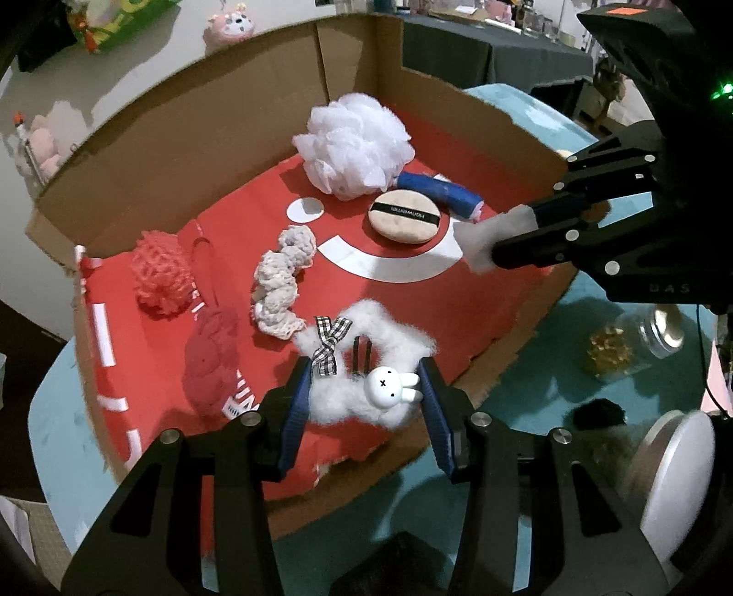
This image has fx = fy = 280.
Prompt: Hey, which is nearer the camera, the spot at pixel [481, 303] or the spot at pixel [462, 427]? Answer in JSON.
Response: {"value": "spot at pixel [462, 427]"}

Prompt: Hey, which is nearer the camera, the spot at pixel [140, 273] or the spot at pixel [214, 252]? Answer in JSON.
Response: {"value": "spot at pixel [140, 273]"}

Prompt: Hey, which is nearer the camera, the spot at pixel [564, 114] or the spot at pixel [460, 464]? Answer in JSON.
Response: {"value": "spot at pixel [460, 464]"}

